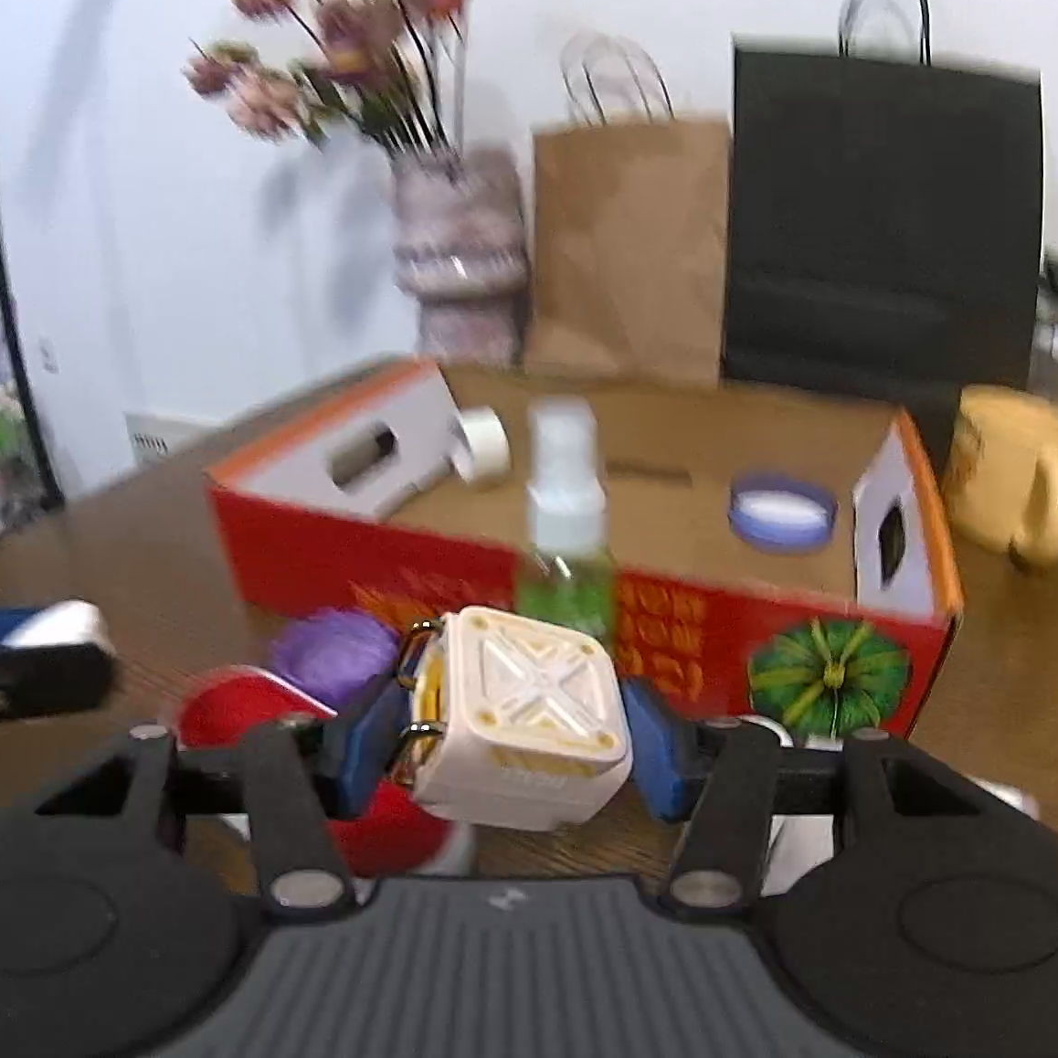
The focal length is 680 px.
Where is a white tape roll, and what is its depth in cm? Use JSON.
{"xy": [480, 458], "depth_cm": 44.3}
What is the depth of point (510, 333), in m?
0.679
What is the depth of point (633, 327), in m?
0.591
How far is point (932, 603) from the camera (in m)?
0.211
